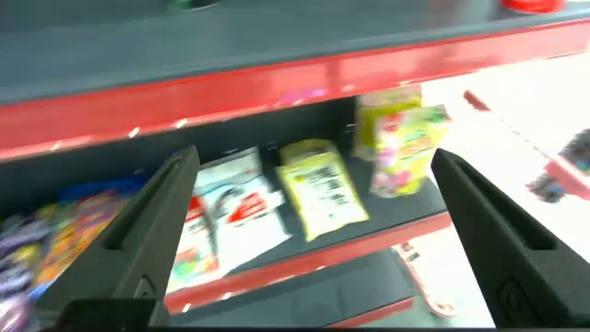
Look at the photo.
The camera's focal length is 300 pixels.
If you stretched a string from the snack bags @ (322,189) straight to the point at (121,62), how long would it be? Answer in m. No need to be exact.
0.46 m
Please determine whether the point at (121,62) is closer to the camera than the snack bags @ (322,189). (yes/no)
Yes
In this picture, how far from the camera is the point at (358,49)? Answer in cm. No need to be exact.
28 cm
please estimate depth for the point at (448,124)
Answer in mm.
594 mm
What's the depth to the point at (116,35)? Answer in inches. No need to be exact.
12 in
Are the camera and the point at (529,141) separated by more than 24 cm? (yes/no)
Yes
